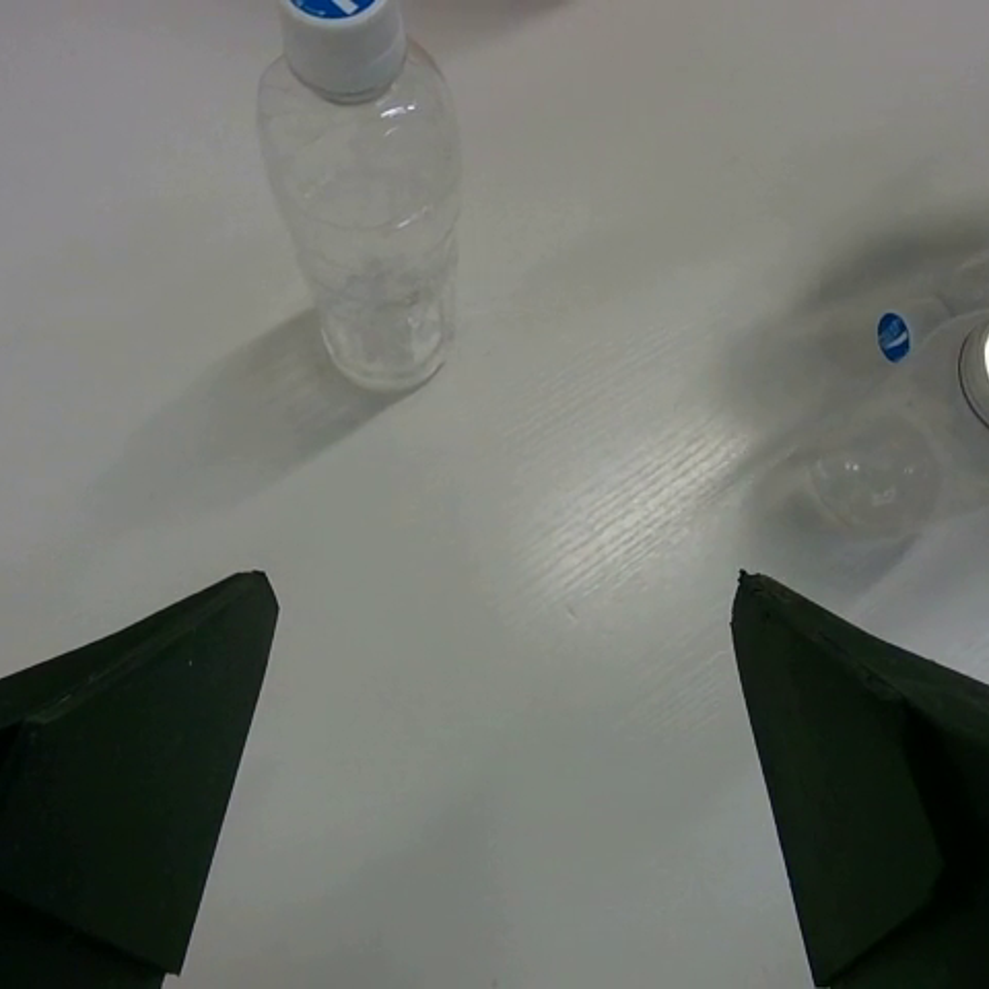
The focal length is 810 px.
<question>Is the gap between the gripper fingertips and the blue-capped bottle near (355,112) larger than 58 mm, measured in a straight line?
[A] Yes [B] No</question>
<answer>[A]</answer>
<question>Given a maximum fingertip travel of 77 mm, is the white cap near (347,46) within reach of the gripper?
[A] Yes [B] No</question>
<answer>[B]</answer>
